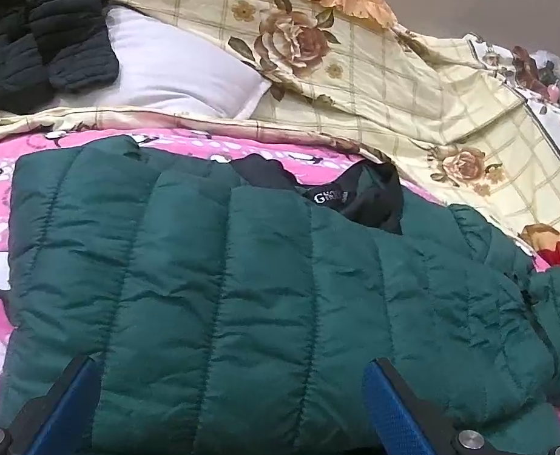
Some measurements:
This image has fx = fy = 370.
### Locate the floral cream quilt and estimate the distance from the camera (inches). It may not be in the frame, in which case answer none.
(x=417, y=95), 37.7 inches

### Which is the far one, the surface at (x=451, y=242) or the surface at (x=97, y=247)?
surface at (x=451, y=242)

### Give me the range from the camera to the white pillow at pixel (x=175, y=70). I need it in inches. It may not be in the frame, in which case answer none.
24.4

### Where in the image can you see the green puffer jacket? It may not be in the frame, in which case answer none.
(x=236, y=296)

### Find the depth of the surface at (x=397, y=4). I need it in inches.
42.0

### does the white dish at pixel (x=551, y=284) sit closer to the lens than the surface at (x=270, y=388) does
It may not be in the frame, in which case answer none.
none

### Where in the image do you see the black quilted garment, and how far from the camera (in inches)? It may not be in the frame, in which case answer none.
(x=23, y=29), 19.7 inches

